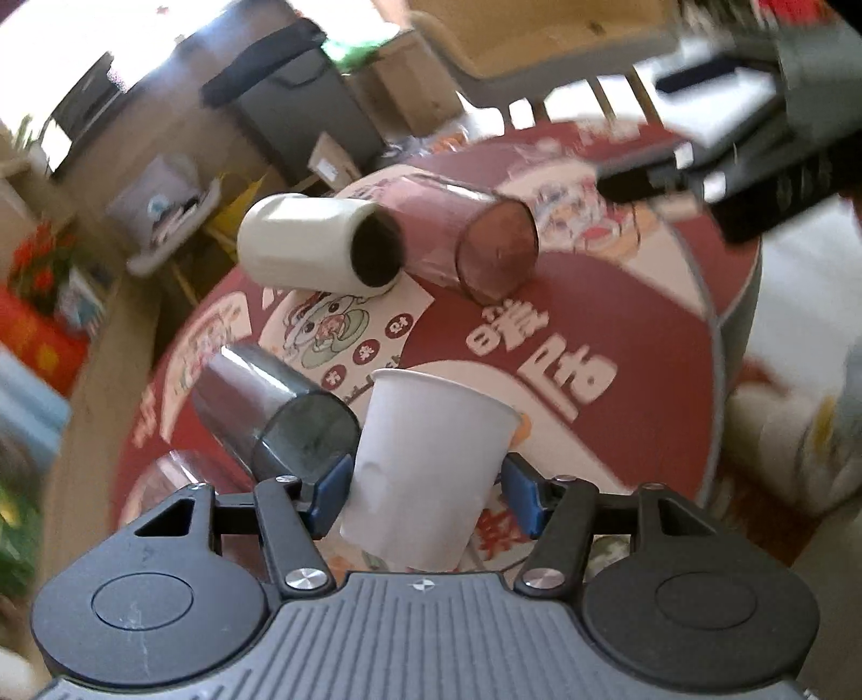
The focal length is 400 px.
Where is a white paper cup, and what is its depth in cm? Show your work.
Position in the image: (435, 438)
Opposite edges: (356, 455), (489, 490)
Apparent span = √((489 - 356)² + (490 - 455)²) = 138 px
Real span ≈ 4.8 cm
Distance from the camera = focal length · real span / apparent span = 400 · 4.8 / 138 = 13.9 cm
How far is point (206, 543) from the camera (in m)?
0.065
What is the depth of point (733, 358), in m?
0.266
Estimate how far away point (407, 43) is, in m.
1.368
